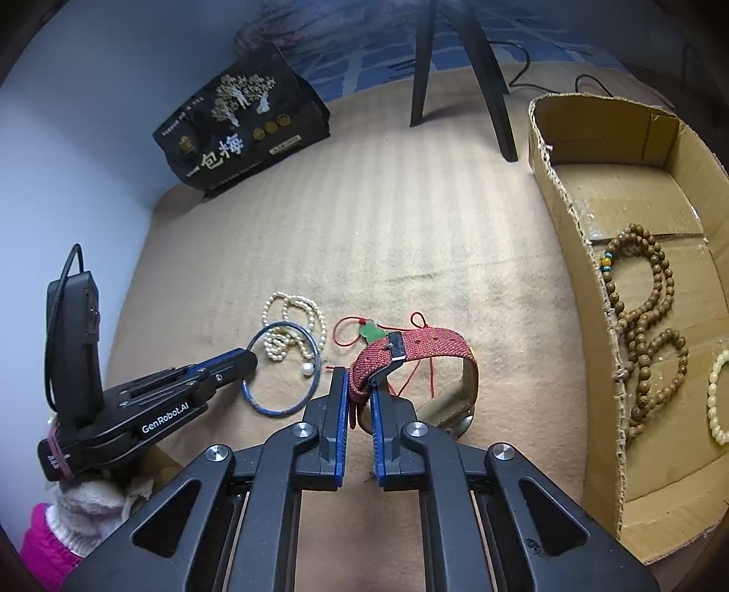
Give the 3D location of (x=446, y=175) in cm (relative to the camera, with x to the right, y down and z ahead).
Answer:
(7.4, -10.7, 21.2)

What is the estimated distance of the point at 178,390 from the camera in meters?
0.128

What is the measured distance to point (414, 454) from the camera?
0.236ft

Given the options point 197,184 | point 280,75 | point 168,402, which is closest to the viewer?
point 168,402

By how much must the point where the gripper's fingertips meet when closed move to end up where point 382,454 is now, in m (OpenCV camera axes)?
(0.006, 0.007, -0.057)

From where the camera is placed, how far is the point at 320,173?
285 millimetres

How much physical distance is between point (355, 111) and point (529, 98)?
0.749 feet

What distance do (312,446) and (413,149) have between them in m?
0.263

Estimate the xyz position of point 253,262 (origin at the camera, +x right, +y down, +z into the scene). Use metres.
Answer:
(-0.107, -0.040, 0.269)

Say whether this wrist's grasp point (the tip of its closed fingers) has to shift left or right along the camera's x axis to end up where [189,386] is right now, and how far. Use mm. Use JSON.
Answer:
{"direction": "left", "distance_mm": 99}

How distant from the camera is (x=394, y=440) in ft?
0.247

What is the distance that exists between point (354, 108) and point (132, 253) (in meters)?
0.530

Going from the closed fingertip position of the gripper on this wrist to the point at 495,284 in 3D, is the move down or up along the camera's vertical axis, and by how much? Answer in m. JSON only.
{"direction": "up", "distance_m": 0.047}

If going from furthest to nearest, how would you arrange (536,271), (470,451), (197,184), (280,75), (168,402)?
(197,184), (280,75), (536,271), (168,402), (470,451)

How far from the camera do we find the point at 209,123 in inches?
11.19

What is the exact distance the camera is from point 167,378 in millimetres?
177

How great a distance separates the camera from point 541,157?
0.111 metres

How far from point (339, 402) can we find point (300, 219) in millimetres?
212

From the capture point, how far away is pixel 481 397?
0.138m

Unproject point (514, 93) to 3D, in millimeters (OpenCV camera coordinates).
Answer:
(183, -245, 222)

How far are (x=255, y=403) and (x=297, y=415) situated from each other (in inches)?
1.63

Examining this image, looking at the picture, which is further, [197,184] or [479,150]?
[197,184]

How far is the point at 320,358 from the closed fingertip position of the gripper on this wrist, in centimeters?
7.0

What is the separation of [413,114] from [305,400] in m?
0.298

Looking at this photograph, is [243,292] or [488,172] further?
[243,292]

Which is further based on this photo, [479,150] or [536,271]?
[479,150]

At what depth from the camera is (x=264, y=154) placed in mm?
328
